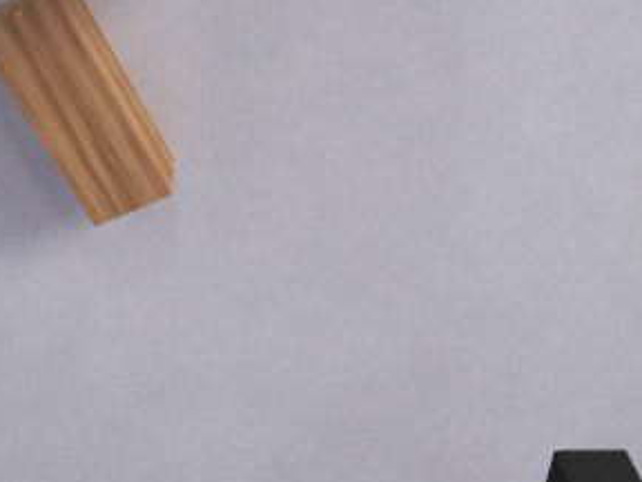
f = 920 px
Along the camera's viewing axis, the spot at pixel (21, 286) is 35.5 cm out.
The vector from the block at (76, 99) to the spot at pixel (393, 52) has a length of 10.8 cm.
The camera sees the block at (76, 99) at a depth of 28.7 cm.
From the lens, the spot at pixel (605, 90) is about 33.2 cm away.
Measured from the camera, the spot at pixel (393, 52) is 31.7 cm away.
